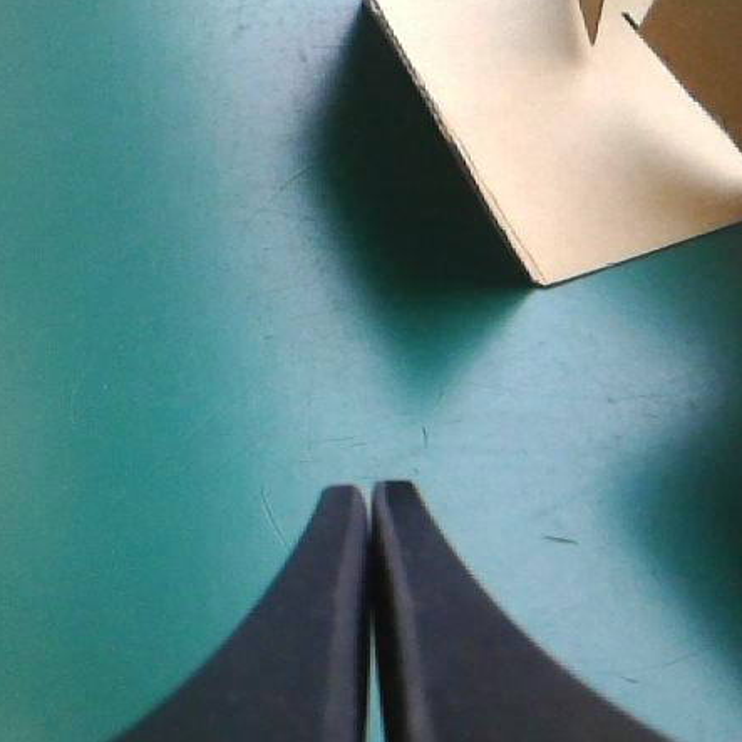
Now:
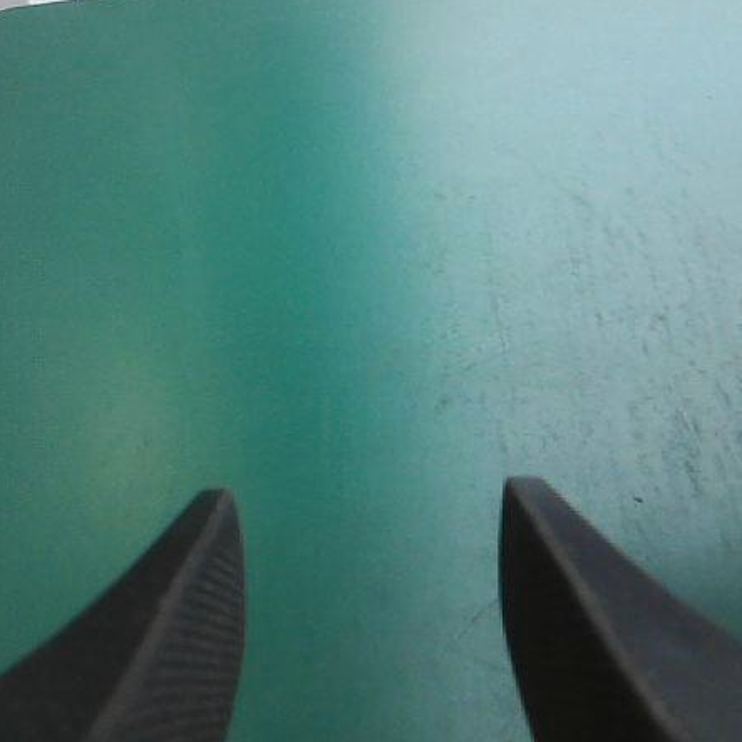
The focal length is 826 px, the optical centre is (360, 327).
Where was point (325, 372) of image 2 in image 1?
[117, 11]
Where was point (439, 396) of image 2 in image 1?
[239, 22]
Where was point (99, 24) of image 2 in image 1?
out of view
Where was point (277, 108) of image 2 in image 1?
out of view
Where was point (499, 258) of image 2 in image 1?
out of view
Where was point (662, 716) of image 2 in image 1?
on the gripper
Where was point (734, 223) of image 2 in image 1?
out of view
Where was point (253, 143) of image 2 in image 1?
out of view
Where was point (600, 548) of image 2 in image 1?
on the gripper
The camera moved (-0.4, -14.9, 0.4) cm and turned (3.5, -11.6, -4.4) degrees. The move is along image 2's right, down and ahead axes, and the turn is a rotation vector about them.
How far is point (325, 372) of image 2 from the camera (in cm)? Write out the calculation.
In image 1: (117, 11)
Lens distortion: small
With the camera's turn undone = (117, 11) rotated by (-3.5, 11.6, 4.4) degrees = (315, 67)
Parallax in y = 67 - 372 = -305 px
Pixels from centre = 67 - 327 = -260 px
Depth = (focal length * move down - pixels from centre * move ahead) / parallax = (826 * (-14.9) - (-260) * 0.4) / (-305) = (-12307.4 - (-104)) / (-305) = -12203.4 / (-305) = 40.0 cm
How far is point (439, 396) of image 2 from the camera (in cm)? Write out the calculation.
In image 1: (239, 22)
Lens distortion: small
With the camera's turn undone = (239, 22) rotated by (-3.5, 11.6, 4.4) degrees = (429, 78)
Parallax in y = 78 - 396 = -318 px
Pixels from centre = 78 - 327 = -249 px
Depth = (focal length * move down - pixels from centre * move ahead) / parallax = (826 * (-14.9) - (-249) * 0.4) / (-318) = (-12307.4 - (-99.6)) / (-318) = -12207.8 / (-318) = 38.4 cm
